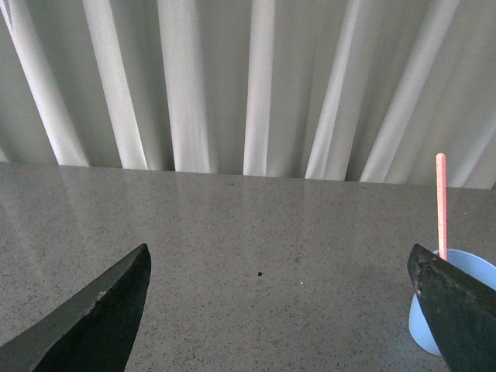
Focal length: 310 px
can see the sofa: False
